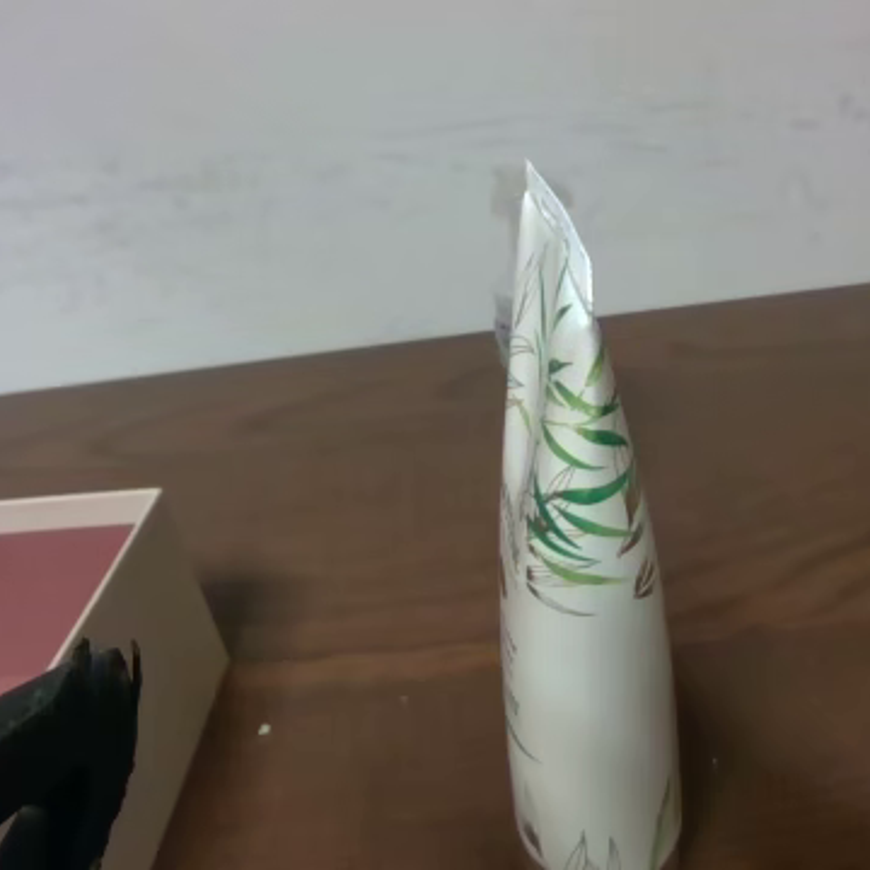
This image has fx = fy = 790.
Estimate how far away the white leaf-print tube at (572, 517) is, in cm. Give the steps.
Real size ≈ 3.3 cm
Endpoints: (500, 522), (647, 512)
Size in pixels = sqrt((647 - 500)^2 + (522 - 512)^2) = 147 px
Distance from the camera = focal length * real size / size in pixels = 790 * 3.3 / 147 = 17.7 cm
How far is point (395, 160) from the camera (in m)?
0.533
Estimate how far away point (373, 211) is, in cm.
54.9
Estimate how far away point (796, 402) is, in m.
0.476
